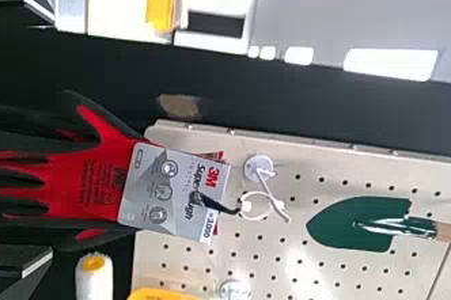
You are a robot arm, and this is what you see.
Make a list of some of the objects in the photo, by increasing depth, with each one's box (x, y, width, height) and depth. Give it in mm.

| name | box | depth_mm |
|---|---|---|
| white paint roller | [75, 252, 38, 48] | 336 |
| white hook | [239, 155, 53, 68] | 342 |

